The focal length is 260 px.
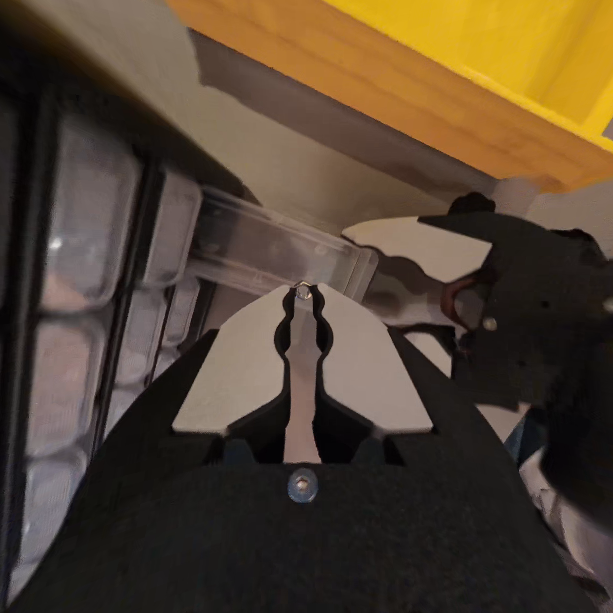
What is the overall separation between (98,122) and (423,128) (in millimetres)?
189

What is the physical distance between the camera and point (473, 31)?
0.18m

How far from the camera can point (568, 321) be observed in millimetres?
115

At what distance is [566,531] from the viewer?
32.2 centimetres

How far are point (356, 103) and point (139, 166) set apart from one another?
159 mm

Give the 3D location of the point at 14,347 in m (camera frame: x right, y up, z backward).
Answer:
(-0.089, -0.013, -0.078)

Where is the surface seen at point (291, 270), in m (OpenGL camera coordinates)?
(-0.013, 0.031, -0.224)

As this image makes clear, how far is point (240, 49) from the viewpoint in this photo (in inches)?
7.09

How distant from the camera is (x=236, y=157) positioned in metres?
0.21

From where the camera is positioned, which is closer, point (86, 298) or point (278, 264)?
point (86, 298)

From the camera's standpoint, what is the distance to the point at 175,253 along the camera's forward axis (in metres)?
0.13

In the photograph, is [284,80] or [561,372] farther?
[284,80]

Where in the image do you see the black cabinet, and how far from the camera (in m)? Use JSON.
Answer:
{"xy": [40, 232], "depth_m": 0.072}

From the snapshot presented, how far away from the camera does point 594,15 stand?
0.583 feet

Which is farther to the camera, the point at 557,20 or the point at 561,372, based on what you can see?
the point at 557,20

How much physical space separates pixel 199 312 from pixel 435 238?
18.7 centimetres

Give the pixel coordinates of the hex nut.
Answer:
(301, 291)

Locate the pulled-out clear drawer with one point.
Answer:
(265,252)

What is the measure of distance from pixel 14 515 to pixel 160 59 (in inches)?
10.94

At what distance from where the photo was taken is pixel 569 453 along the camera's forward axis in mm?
65

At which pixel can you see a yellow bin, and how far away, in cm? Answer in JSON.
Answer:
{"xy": [481, 40], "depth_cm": 18.5}
